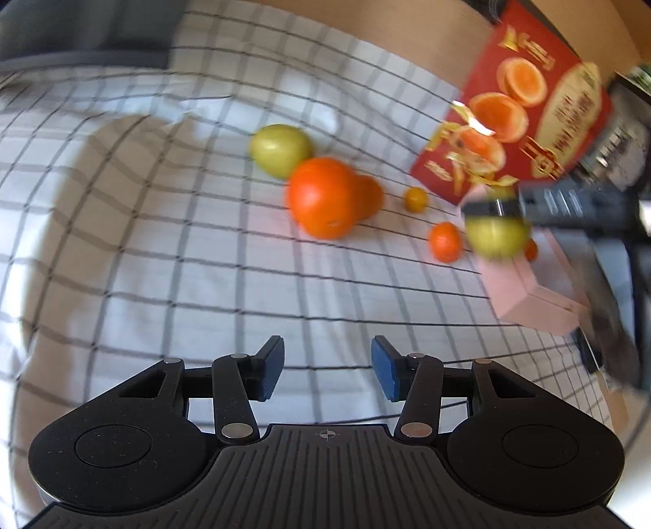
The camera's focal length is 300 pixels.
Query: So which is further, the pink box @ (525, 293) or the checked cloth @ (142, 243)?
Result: the pink box
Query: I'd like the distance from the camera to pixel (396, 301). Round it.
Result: 27 cm
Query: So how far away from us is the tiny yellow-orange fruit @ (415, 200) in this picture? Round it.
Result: 37 cm
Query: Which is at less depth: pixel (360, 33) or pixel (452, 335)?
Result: pixel (452, 335)
